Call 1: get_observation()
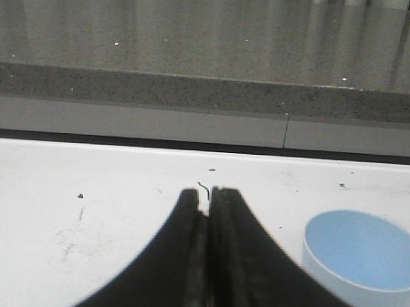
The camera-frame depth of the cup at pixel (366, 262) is 0.32 metres.
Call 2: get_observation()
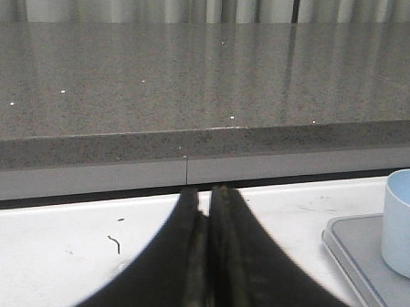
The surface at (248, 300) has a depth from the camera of 0.07 metres.
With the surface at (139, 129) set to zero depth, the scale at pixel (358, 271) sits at -0.12 metres.
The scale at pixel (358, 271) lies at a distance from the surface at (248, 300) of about 0.40 metres.
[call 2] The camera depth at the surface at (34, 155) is 0.54 metres.
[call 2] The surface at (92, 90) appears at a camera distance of 0.68 metres.
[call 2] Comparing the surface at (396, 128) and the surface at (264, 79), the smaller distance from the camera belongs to the surface at (396, 128).
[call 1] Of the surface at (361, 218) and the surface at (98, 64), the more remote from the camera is the surface at (98, 64).
